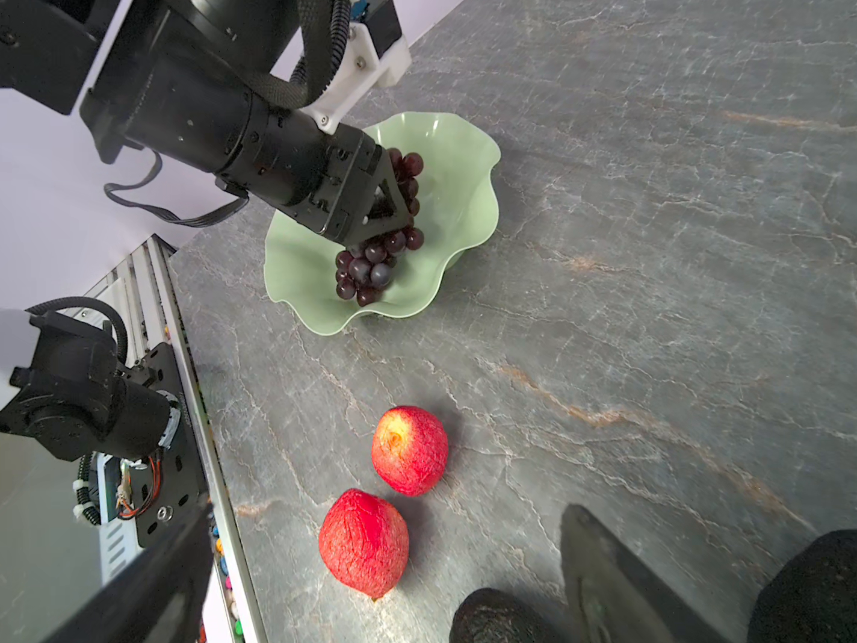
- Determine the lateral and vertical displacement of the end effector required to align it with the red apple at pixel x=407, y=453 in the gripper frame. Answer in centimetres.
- Right: 1.8 centimetres; down: 11.0 centimetres.
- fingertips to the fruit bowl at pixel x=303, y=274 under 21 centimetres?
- No.
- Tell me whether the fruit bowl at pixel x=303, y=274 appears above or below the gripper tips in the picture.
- Above.
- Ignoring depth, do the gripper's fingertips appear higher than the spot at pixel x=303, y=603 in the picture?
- Yes.
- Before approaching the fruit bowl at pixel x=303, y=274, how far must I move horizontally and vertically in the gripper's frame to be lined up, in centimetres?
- Left: 7.4 centimetres; down: 7.4 centimetres.
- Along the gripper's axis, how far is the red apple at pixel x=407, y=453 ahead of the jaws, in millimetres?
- Approximately 126 millimetres.
